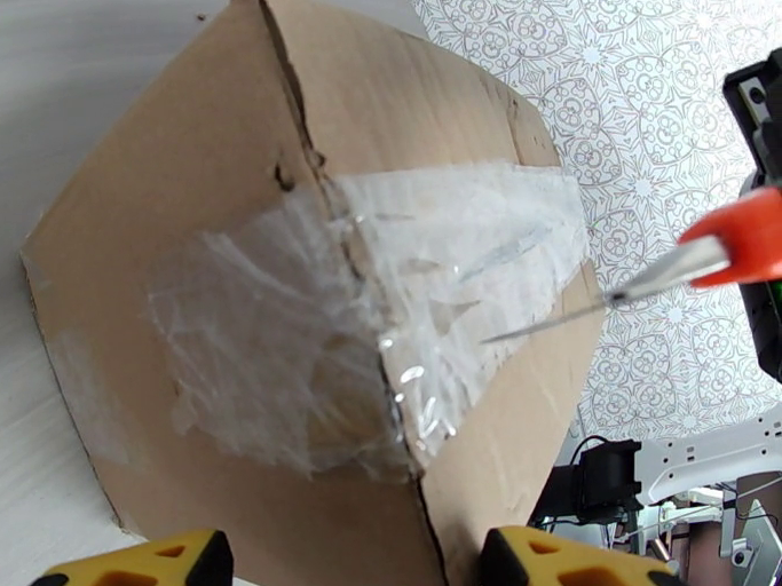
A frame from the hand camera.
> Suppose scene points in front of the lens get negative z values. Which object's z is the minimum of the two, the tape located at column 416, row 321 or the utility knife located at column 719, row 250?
The tape
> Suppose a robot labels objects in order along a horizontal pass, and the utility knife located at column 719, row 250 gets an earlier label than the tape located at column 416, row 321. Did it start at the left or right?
Right
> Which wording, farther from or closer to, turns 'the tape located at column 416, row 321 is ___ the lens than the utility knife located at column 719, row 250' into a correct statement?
Farther from
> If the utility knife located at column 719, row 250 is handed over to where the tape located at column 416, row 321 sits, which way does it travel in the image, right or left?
Left
